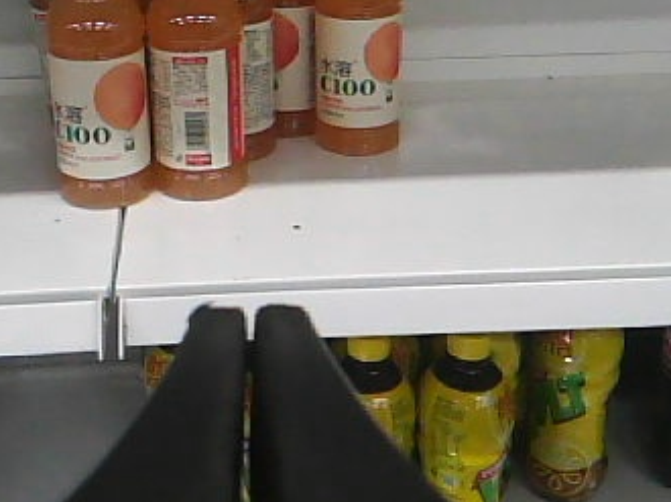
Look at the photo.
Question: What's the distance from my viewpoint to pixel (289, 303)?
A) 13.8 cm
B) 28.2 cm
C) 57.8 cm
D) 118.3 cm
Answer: C)

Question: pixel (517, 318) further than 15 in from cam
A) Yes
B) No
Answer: A)

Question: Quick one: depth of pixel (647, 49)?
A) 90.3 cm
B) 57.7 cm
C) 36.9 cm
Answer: A)

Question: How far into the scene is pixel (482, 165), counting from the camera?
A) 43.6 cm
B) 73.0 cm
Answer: B)

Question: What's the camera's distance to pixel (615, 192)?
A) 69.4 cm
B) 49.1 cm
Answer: A)

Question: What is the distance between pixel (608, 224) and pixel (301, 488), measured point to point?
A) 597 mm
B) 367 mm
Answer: A)

